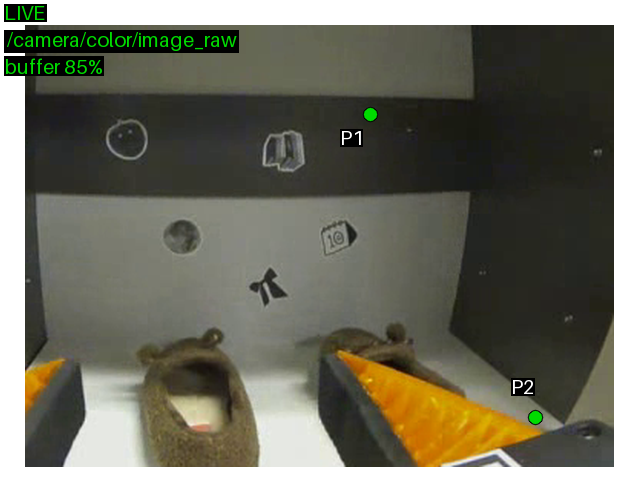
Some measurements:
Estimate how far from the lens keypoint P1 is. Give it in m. 0.512
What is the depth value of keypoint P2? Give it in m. 0.399
